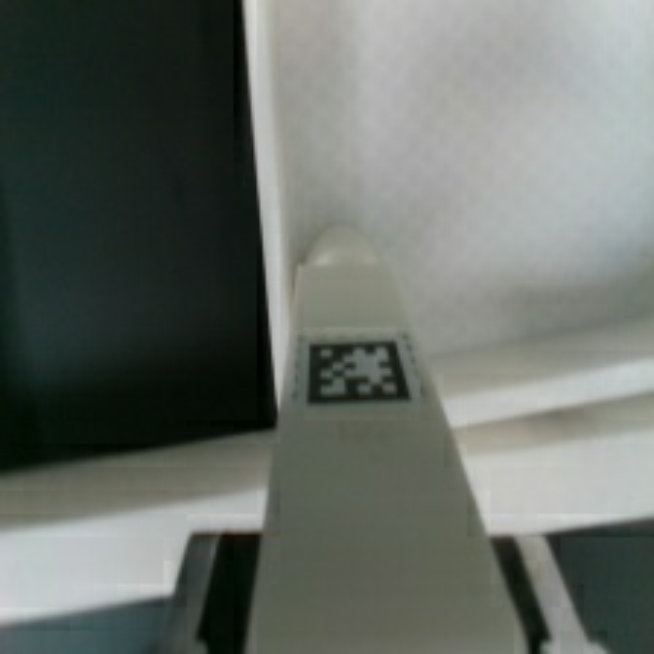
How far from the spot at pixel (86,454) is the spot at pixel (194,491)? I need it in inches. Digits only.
2.3
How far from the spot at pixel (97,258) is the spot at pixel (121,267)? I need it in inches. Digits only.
0.4
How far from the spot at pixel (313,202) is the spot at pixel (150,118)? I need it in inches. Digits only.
2.5
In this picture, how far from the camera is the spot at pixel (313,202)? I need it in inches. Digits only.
6.9
